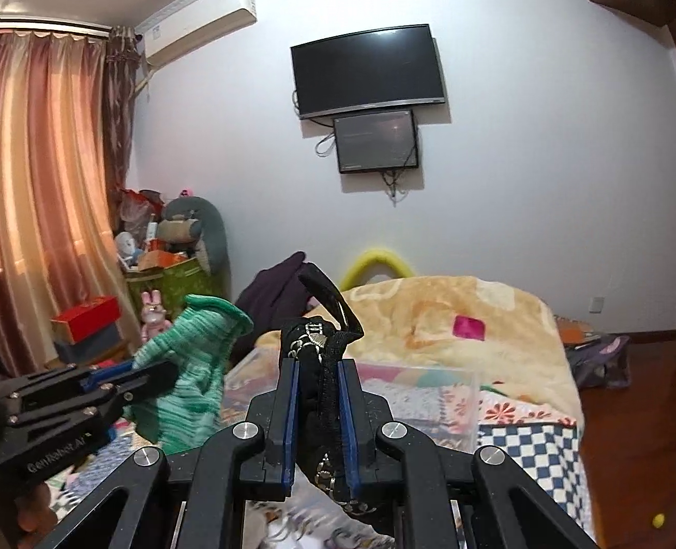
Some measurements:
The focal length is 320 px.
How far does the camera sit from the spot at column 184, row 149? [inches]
Measured from the camera, the spot at column 184, row 149 is 70.2 inches away.

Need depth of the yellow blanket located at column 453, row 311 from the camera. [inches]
The yellow blanket located at column 453, row 311 has a depth from the camera of 31.1 inches.

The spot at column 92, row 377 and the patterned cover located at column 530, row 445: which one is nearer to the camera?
The nearer to the camera, of the spot at column 92, row 377 and the patterned cover located at column 530, row 445, is the spot at column 92, row 377.

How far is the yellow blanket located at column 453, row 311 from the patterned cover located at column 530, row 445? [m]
The actual distance between the yellow blanket located at column 453, row 311 and the patterned cover located at column 530, row 445 is close to 0.554 meters.

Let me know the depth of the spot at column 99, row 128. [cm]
Along the camera's viewing axis, the spot at column 99, row 128 is 150.6 centimeters out.

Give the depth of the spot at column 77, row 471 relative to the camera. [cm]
The spot at column 77, row 471 appears at a camera distance of 23.7 centimeters.

